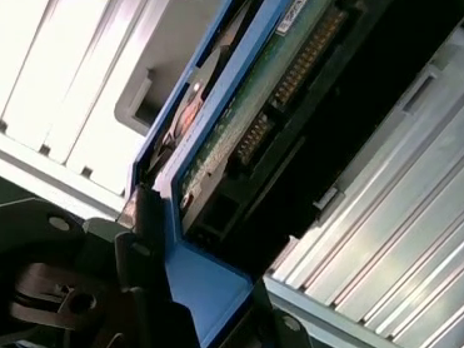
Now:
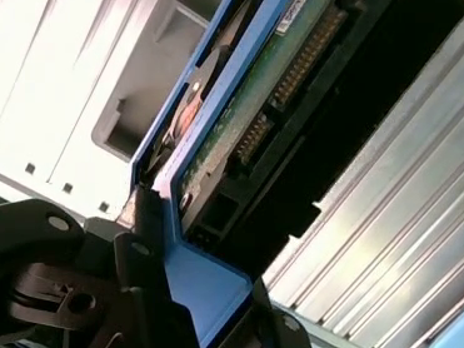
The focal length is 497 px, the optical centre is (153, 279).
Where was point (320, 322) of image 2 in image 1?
[362, 322]
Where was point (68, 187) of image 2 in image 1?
[87, 171]
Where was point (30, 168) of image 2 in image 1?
[44, 149]
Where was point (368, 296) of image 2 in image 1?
[415, 293]
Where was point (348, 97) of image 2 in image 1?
moved
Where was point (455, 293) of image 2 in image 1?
out of view
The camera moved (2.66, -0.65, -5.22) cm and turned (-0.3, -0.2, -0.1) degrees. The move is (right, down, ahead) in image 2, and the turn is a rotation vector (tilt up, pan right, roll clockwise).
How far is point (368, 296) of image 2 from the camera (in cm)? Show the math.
Match in image 1: (415, 293)
Lens distortion: small
Without the rotation = (415, 293) rotated by (0.3, 0.2, 0.1) degrees = (417, 291)
Shift in x = 417 - 368 = 49 px
Pixels from centre = 417 - 153 = 264 px
Depth = (focal length · move right - pixels from centre · move ahead) / shift = (497 · 2.66 - 264 · (-5.22)) / 49 = (1322.02 - (-1378.08)) / 49 = 2700.1 / 49 = 55.1 cm
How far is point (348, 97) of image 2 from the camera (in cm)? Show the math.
Match in image 1: it moved, so can't triangulate
Depth ≈ 11.3 cm
